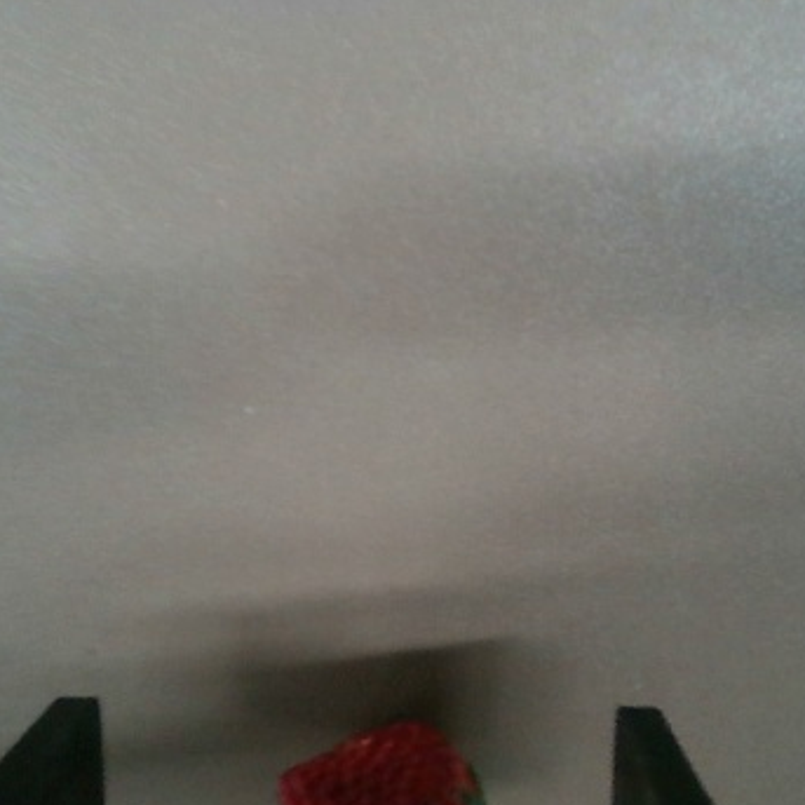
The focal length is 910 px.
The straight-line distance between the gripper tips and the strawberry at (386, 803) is 9 millimeters.
